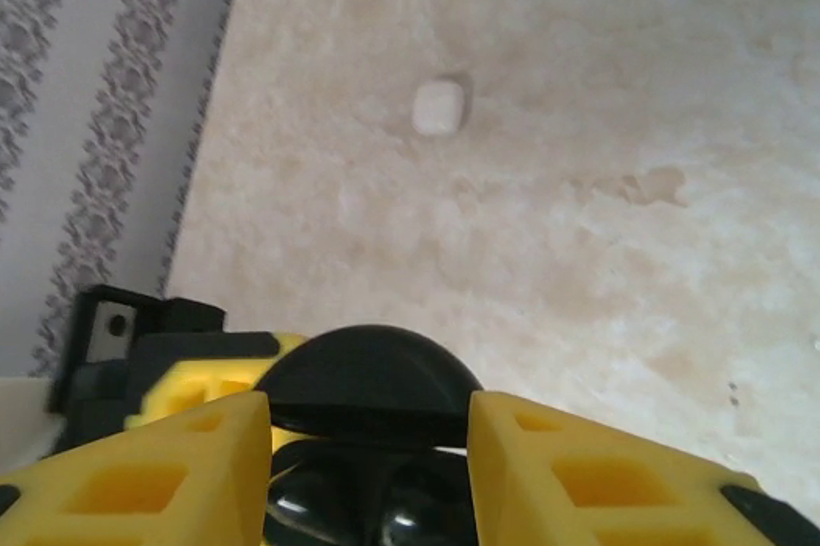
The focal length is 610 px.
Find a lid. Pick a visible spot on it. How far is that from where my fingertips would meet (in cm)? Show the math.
Where the fingertips would meet: pixel (370, 421), depth ≈ 9.3 cm
Lid: pixel (366, 375), depth ≈ 10.1 cm
Ahead = object depth - fingertip depth = 10.1 - 9.3 = 0.8 cm
Right of the fingertips ≈ -0.1 cm
Down from the fingertips ≈ -0.5 cm
Straight-line distance = √(ahead² + right² + down²) = √(0.8² + (-0.1)² + (-0.5)²) = 0.9 cm
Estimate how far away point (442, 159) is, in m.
0.517
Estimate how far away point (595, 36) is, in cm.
45.3
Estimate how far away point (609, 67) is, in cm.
44.3
